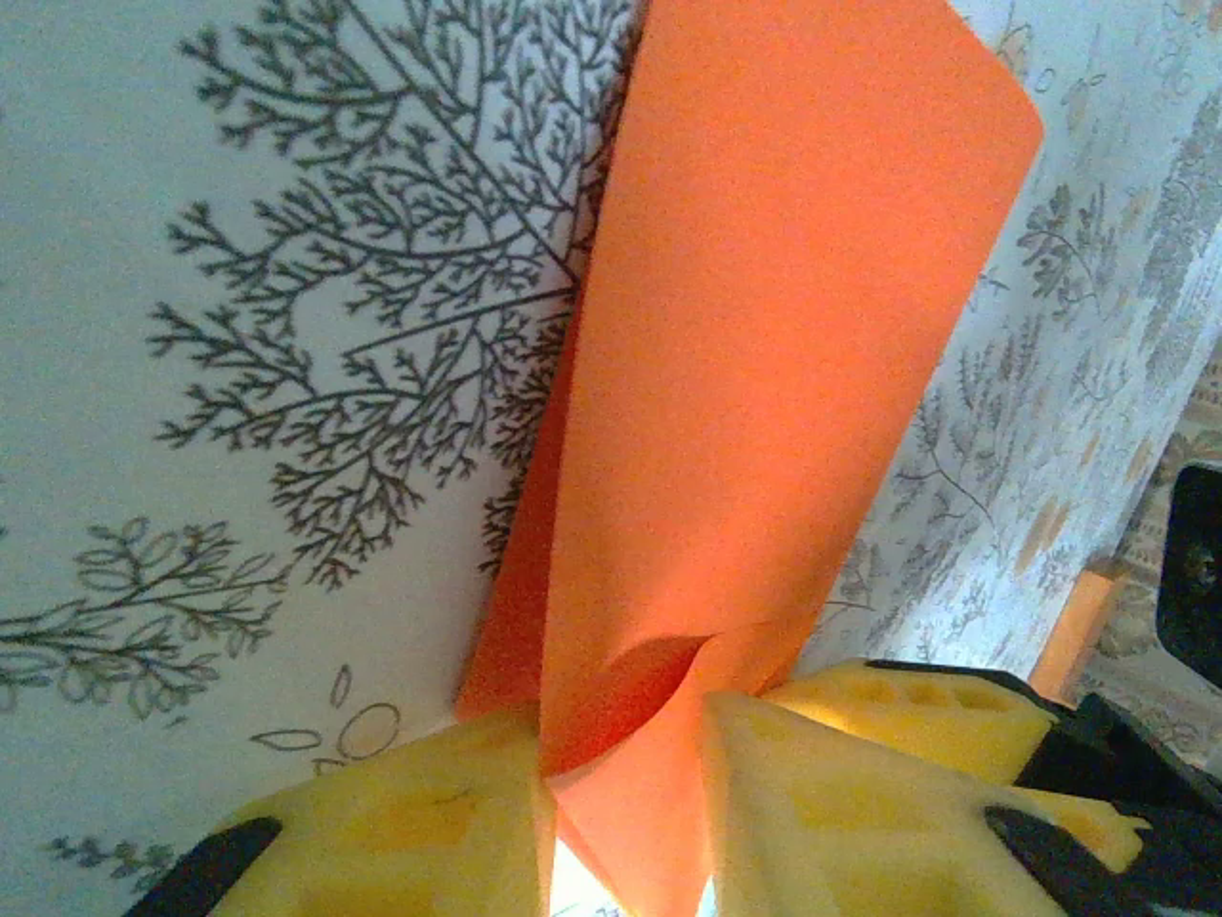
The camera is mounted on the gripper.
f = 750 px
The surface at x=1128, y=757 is 6.1 cm above the work surface.
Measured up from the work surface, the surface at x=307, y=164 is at 0.0 cm.
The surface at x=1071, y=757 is 5.2 cm above the work surface.
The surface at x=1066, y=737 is 5.0 cm above the work surface.
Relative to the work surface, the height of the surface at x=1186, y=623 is 5.9 cm.
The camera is 5.8 cm above the work surface.
